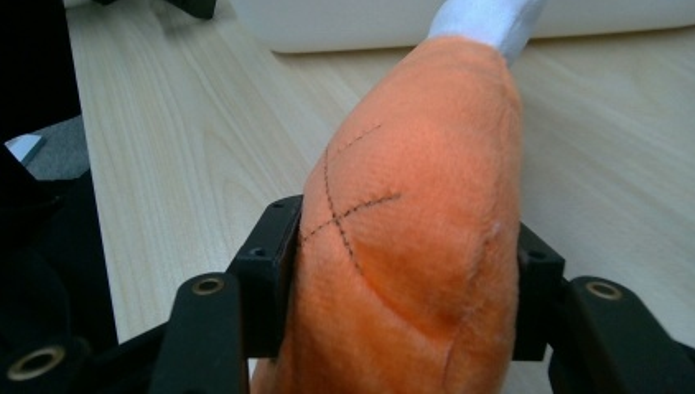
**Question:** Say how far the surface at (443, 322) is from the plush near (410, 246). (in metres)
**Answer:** 0.014 m

